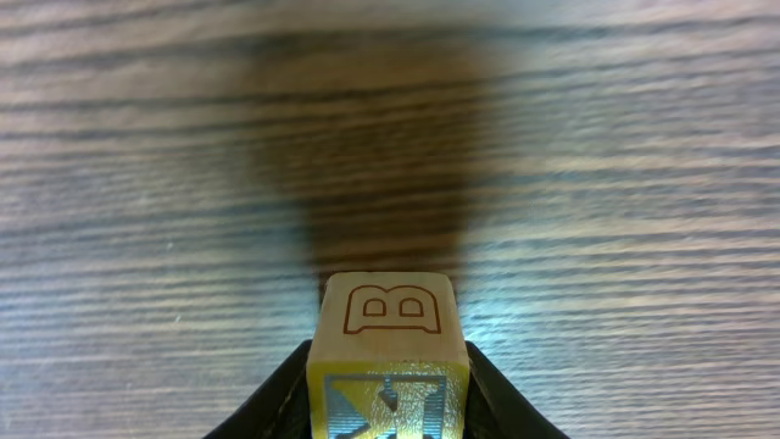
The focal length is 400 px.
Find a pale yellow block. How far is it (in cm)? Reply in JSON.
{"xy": [388, 355], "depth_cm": 7.5}
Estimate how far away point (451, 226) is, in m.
0.092
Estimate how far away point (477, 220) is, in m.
0.091
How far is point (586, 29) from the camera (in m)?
0.075
